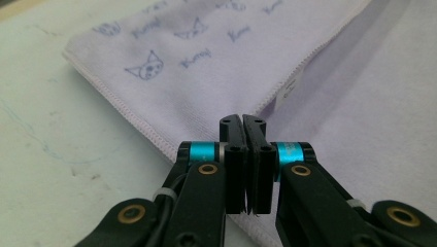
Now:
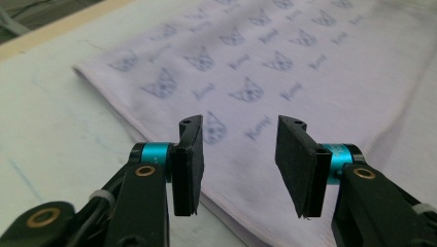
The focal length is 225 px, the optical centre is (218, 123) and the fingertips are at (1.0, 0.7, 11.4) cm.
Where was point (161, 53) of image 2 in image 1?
[148, 28]
